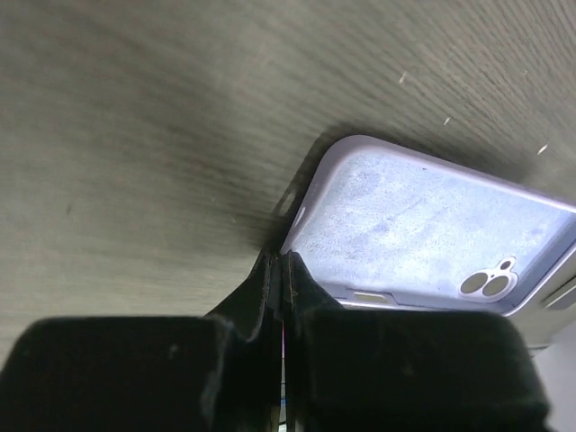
Measured from the camera, point (143, 295) is 14.3 centimetres away.
The range from the camera to point (4, 258) is 10.9 centimetres.
Measured from the camera, point (304, 189) is 13.9 centimetres away.
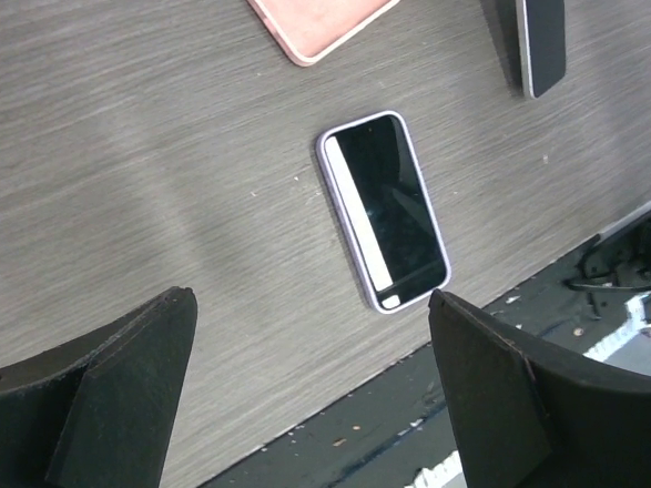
Measured from the camera, point (99, 195) is 27.5 centimetres away.
The range from the camera to point (82, 314) is 27.5 centimetres.
Measured from the camera, point (349, 361) is 34.9 centimetres away.
